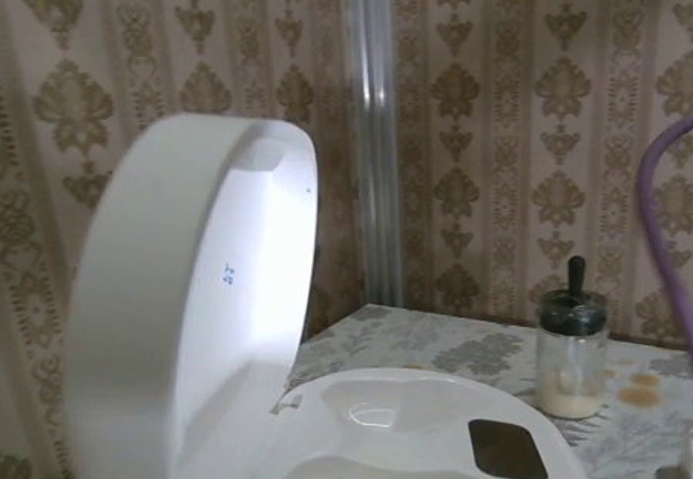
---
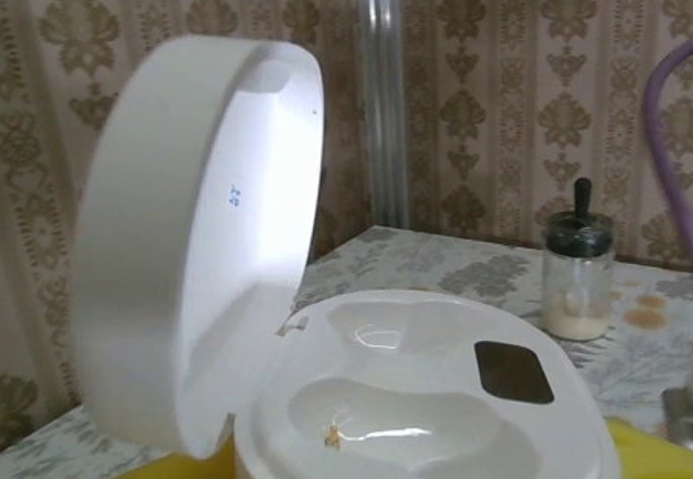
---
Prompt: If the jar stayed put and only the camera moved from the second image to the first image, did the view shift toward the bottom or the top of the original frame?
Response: The top.

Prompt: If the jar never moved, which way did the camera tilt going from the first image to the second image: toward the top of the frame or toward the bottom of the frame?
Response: Toward the bottom of the frame.

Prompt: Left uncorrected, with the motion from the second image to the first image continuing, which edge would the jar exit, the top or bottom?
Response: Bottom.

